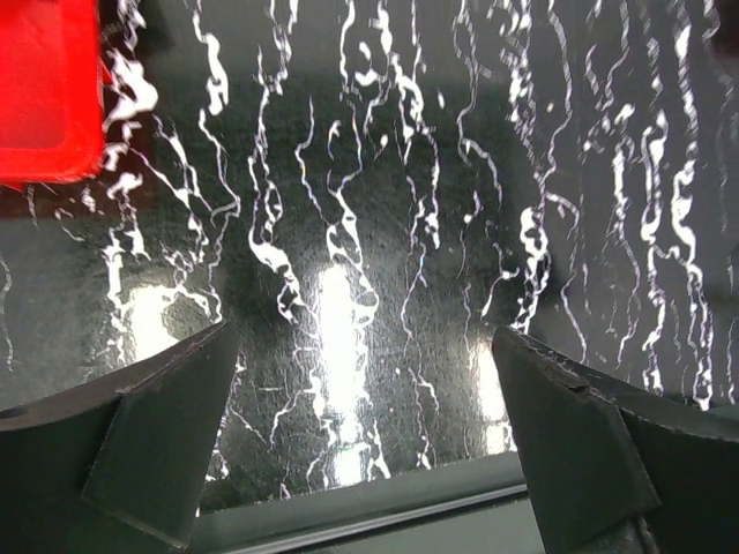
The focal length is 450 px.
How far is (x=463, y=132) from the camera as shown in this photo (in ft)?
1.18

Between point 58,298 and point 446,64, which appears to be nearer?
point 58,298

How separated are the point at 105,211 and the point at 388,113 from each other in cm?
20.9

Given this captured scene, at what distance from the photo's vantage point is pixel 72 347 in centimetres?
28.3

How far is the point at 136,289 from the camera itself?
293 millimetres

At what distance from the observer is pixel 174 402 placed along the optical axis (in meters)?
0.10

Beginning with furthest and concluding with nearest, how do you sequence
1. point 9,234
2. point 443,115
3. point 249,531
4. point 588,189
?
point 588,189 > point 443,115 > point 249,531 > point 9,234

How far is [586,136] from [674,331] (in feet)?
0.67

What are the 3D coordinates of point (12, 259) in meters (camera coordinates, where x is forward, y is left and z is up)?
(0.273, 0.221, 0.014)

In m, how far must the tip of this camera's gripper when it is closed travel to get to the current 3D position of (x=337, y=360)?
0.19

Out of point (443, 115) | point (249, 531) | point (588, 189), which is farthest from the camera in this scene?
point (588, 189)

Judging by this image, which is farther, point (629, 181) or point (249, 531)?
point (629, 181)

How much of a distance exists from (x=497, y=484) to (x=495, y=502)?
15 millimetres

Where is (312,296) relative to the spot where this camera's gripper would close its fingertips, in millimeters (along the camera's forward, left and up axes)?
(177, 41, 9)

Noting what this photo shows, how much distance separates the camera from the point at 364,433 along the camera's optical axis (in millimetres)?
339

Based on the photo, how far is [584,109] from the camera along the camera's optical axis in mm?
393

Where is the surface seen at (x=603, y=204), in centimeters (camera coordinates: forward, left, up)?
(40.0, -20.7, 6.8)

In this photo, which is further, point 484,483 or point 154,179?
point 484,483

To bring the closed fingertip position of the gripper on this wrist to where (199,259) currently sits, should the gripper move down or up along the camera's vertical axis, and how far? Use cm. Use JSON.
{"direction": "up", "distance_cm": 3.4}

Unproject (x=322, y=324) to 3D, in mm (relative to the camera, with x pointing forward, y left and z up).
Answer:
(329, 35, -32)

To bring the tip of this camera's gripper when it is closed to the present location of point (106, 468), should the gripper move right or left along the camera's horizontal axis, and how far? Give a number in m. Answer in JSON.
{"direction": "left", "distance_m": 0.043}

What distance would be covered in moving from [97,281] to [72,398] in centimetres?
23.7

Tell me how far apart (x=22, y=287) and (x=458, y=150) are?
0.32 meters

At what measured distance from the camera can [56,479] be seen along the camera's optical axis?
64 millimetres

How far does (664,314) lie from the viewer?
16.60 inches

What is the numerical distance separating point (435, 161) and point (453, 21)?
0.11 m

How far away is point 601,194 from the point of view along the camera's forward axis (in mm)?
399
